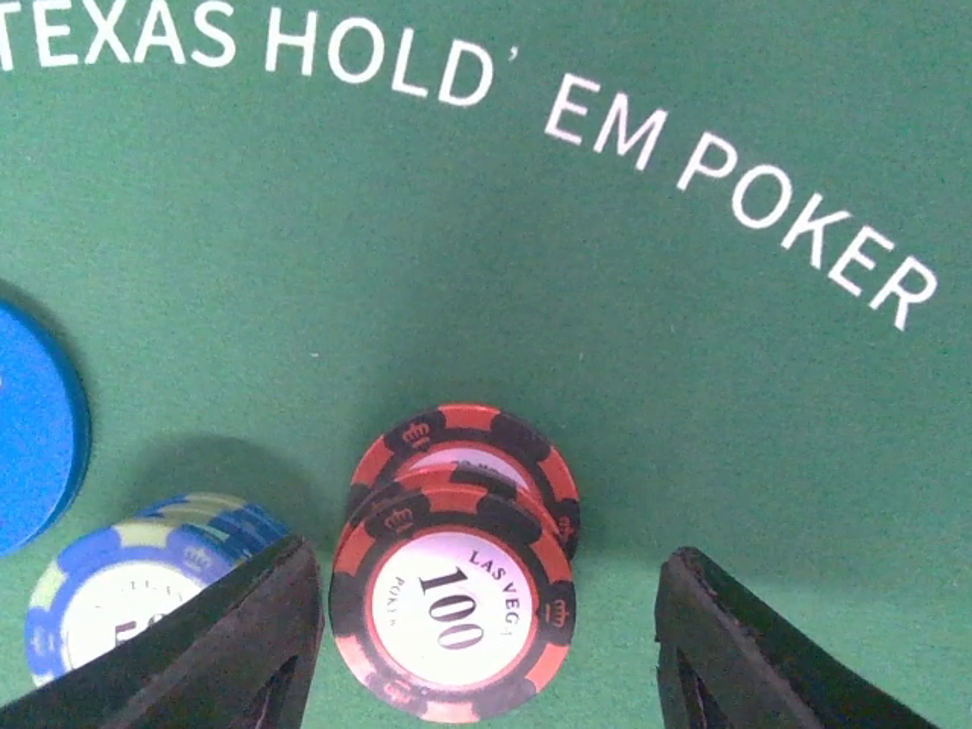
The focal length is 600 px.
L/R of the blue small-blind disc w.r.t. gripper = left
the blue small-blind disc axial distance ahead of gripper = 14 millimetres
wrist image vertical delta from the tool axis to the blue small-blind disc = 19 millimetres up
